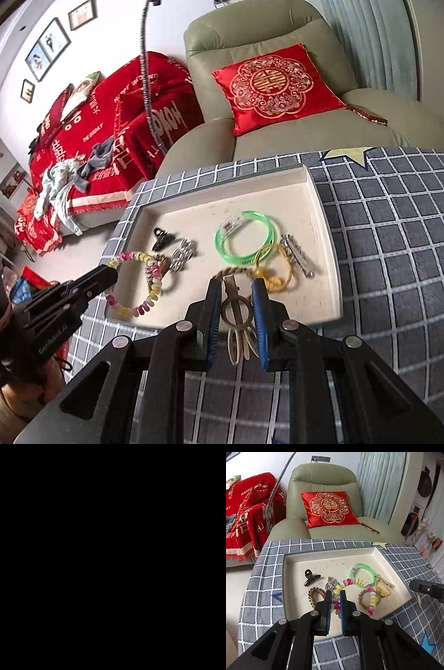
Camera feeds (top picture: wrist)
The camera sees the checked cloth located at (411, 239) at a depth of 17 centimeters.
Looking through the camera, the cream tray located at (206, 211) is about 33 centimeters away.
The direct distance between the silver clip located at (295, 252) and the point at (192, 256) works out to 14 centimeters.
The 3D distance between the point at (67, 177) and the bronze hair clip located at (235, 307) comes to 182 centimeters.
Relative to the camera, the bronze hair clip located at (235, 307) sits at a depth of 12 centimeters.
